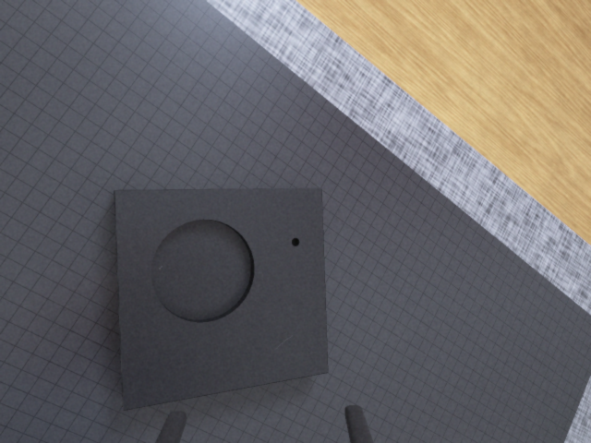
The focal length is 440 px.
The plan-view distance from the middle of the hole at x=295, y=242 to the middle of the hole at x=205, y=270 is 5cm.
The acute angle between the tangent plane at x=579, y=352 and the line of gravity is 90°.
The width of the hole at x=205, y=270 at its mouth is 5cm.
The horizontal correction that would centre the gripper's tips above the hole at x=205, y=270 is 5cm.
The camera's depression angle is 68°.
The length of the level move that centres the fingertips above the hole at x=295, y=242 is 7cm.
